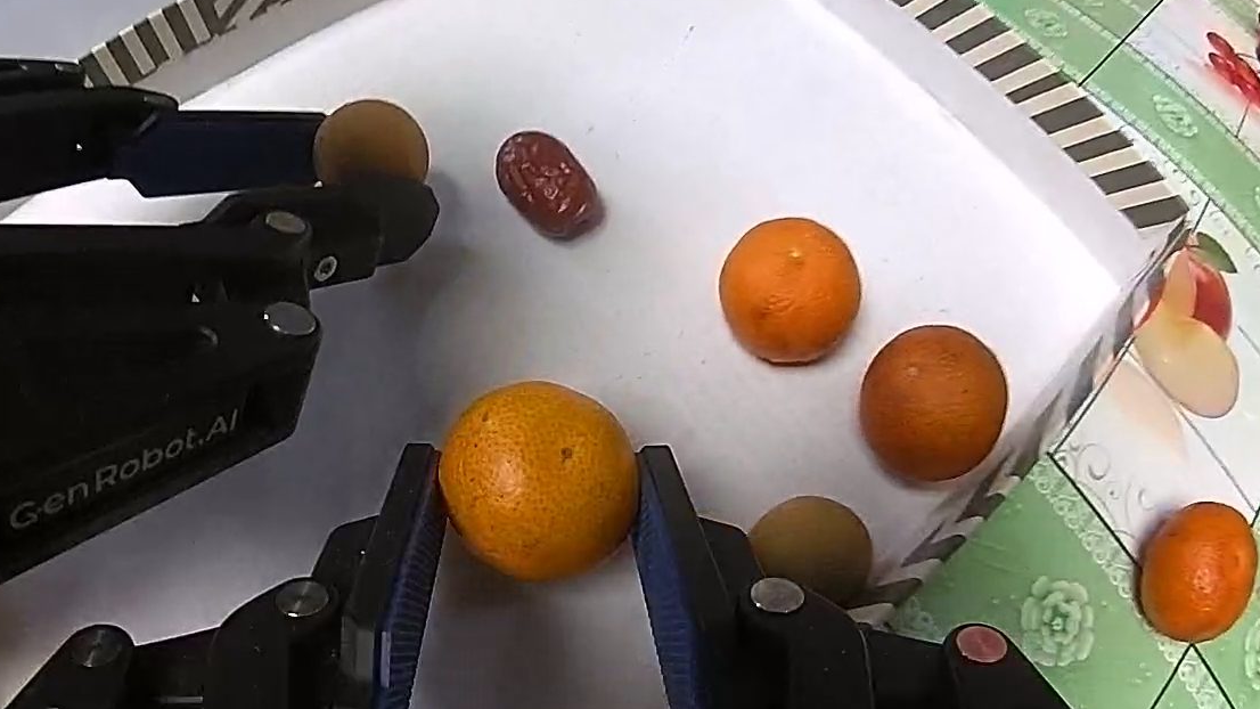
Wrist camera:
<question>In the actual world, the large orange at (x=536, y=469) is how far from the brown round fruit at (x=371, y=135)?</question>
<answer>Best guess: 83 millimeters.</answer>
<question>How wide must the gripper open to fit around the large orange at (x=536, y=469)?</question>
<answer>I'd say 31 millimeters.</answer>
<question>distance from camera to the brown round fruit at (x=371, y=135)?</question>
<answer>About 148 millimeters.</answer>
